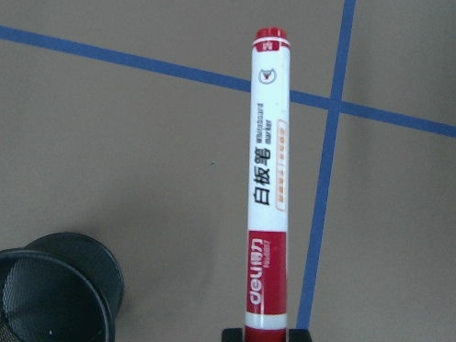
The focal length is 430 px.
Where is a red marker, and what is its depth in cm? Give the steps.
Pixel: (266, 319)
Edges: (249, 185), (287, 185)
Span in the image = 287 − 249 = 38 px
Real span ≈ 1.4 cm
Depth = focal length × real span ÷ span in the image = 430 × 1.4 ÷ 38 = 15.8 cm
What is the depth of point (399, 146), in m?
0.372
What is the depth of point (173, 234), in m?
0.332
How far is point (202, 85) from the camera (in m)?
0.348
